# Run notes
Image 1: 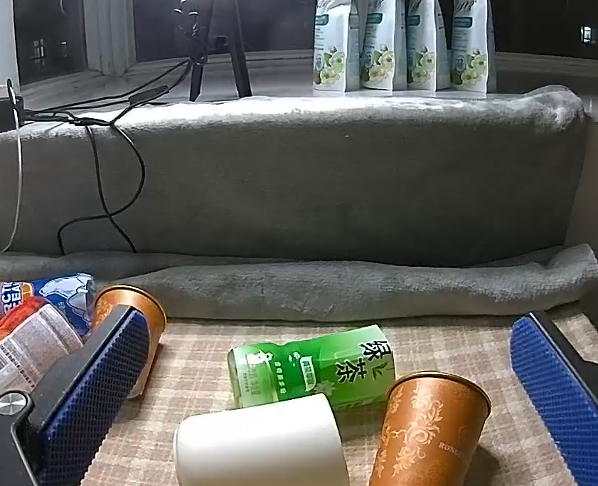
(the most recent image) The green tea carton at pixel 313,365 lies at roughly 29.7 centimetres from the camera.
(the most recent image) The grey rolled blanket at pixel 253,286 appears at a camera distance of 42.2 centimetres.
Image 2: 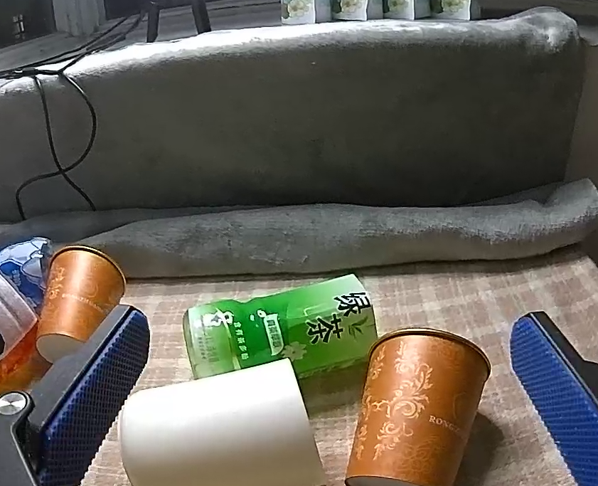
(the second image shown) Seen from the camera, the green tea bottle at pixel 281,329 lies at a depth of 25.6 centimetres.
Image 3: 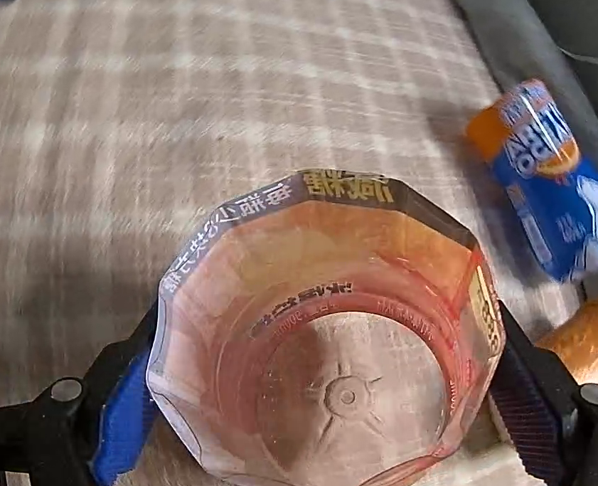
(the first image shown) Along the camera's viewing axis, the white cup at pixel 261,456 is 22.1 centimetres out.
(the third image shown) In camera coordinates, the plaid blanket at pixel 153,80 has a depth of 21.5 centimetres.
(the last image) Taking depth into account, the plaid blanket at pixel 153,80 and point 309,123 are 9.0 centimetres apart.
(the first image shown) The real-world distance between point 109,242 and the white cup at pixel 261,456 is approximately 32.8 centimetres.
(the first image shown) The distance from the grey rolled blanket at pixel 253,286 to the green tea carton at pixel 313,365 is 14.3 centimetres.
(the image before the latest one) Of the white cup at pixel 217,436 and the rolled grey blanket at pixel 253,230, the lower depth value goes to the white cup.
